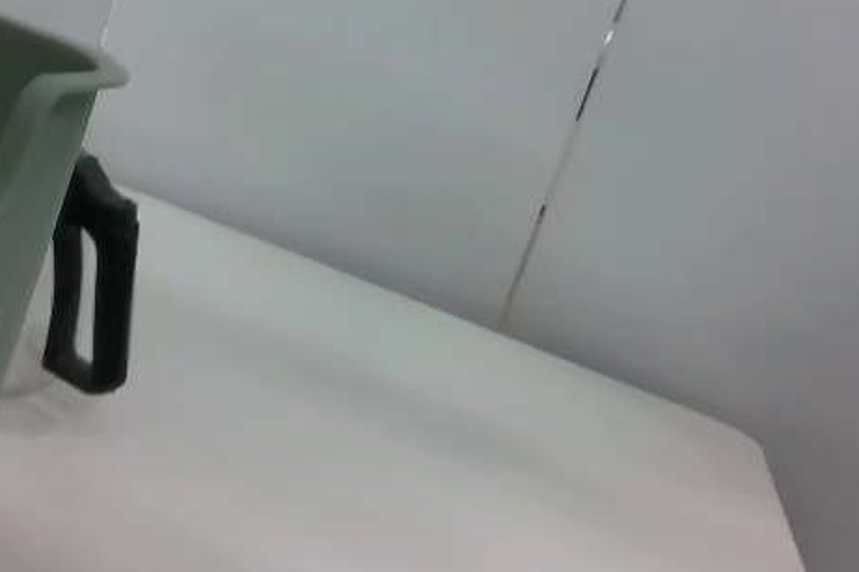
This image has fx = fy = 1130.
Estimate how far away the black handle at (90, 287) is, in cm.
52.4
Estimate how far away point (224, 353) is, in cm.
67.6
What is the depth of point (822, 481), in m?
0.85
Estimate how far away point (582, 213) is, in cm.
87.6
